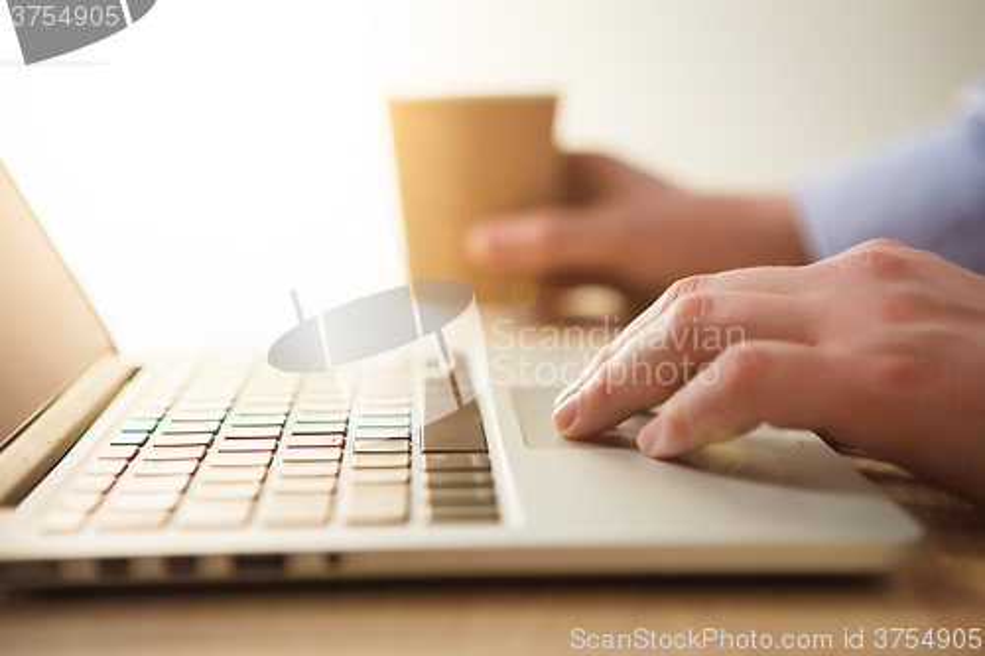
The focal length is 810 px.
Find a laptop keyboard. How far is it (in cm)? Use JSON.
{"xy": [286, 452], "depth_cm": 20.6}
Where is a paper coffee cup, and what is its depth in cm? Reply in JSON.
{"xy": [469, 178], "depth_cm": 38.6}
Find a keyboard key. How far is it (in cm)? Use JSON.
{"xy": [144, 501], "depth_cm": 18.0}
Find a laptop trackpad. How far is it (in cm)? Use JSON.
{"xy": [625, 432], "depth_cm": 22.5}
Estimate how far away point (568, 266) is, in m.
0.423
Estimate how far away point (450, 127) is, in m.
0.372
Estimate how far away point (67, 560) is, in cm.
16.4
